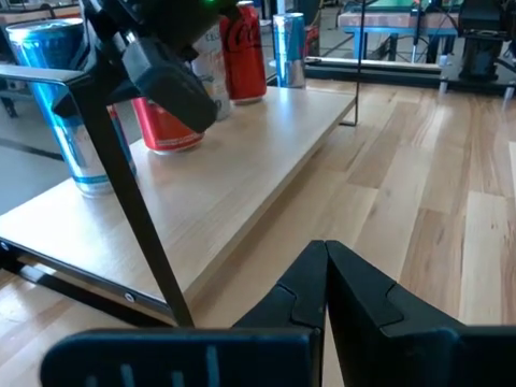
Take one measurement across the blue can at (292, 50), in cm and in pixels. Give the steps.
True span ≈ 4.9 cm
Opposite edges: (275, 50), (303, 50)
Span in pixels = 303 - 275 = 28 px
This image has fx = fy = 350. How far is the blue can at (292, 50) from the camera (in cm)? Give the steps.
Distance from the camera = focal length · true span / span in pixels = 350 · 4.9 / 28 = 61.3 cm
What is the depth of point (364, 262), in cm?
8.7
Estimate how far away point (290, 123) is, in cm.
43.0
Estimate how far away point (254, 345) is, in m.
0.035
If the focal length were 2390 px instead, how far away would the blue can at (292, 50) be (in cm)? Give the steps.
Distance from the camera = focal length · true span / span in pixels = 2390 · 4.9 / 28 = 418.2 cm
